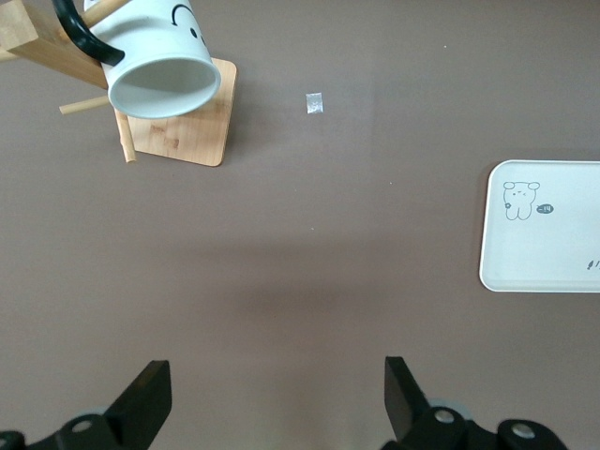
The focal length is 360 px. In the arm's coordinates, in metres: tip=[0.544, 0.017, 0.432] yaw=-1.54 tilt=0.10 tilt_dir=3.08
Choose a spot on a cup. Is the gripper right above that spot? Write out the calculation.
Cup: pixel (148, 46)
Going straight down, the gripper lands at: (299, 216)
Error right in the picture ≈ -0.106 m
Error up in the picture ≈ 0.178 m
Picture right, in the arm's axes = (cos(yaw), sin(yaw)) = (cos(-1.54), sin(-1.54)) = (0.031, -1.000)
Picture up, in the arm's axes = (-sin(yaw), cos(yaw)) = (1.000, 0.031)
Move = error right × picture right + error up × picture up = -0.106 × (0.031, -1.000) + 0.178 × (1.000, 0.031) = (0.175, 0.112) m
Target = tip + move = (0.544, 0.017) + (0.175, 0.112) = (0.719, 0.129) m
Distance to move = √(0.175² + 0.112²) = 0.208 m
Lined up (within 0.02 m)? 0.208 ≥ 0.02, so no
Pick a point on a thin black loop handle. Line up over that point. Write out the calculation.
Thin black loop handle: pixel (78, 32)
Going straight down, the gripper lands at: (299, 216)
Error right in the picture ≈ -0.144 m
Error up in the picture ≈ 0.182 m
Picture right, in the arm's axes = (cos(yaw), sin(yaw)) = (cos(-1.54), sin(-1.54)) = (0.031, -1.000)
Picture up, in the arm's axes = (-sin(yaw), cos(yaw)) = (1.000, 0.031)
Move = error right × picture right + error up × picture up = -0.144 × (0.031, -1.000) + 0.182 × (1.000, 0.031) = (0.178, 0.150) m
Target = tip + move = (0.544, 0.017) + (0.178, 0.150) = (0.722, 0.167) m
Distance to move = √(0.178² + 0.150²) = 0.233 m
Lined up already (within 0.02 m)? 0.233 ≥ 0.02, so no
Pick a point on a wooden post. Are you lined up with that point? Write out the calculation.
Wooden post: pixel (28, 30)
Going straight down, the gripper lands at: (299, 216)
Error right in the picture ≈ -0.169 m
Error up in the picture ≈ 0.177 m
Picture right, in the arm's axes = (cos(yaw), sin(yaw)) = (cos(-1.54), sin(-1.54)) = (0.031, -1.000)
Picture up, in the arm's axes = (-sin(yaw), cos(yaw)) = (1.000, 0.031)
Move = error right × picture right + error up × picture up = -0.169 × (0.031, -1.000) + 0.177 × (1.000, 0.031) = (0.172, 0.174) m
Target = tip + move = (0.544, 0.017) + (0.172, 0.174) = (0.716, 0.191) m
Distance to move = √(0.172² + 0.174²) = 0.245 m
Lined up (within 0.02 m)? 0.245 ≥ 0.02, so no
